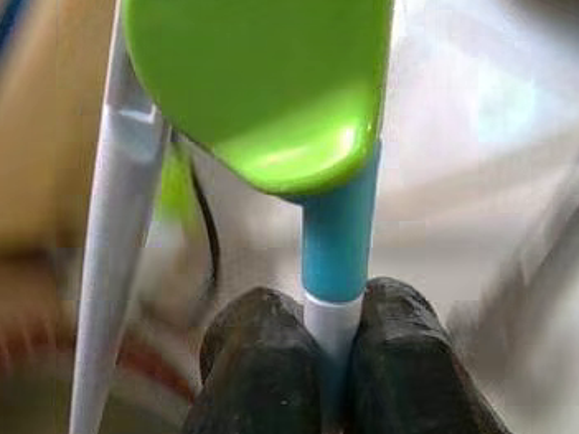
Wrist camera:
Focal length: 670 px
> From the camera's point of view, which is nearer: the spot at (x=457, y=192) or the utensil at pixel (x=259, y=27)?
the utensil at pixel (x=259, y=27)
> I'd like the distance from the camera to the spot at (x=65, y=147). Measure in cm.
approximately 40.0 cm
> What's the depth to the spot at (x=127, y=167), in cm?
approximately 8.2 cm
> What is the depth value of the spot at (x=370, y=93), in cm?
approximately 6.5 cm
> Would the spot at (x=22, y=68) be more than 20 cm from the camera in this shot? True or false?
true
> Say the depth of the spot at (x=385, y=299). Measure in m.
approximately 0.087 m
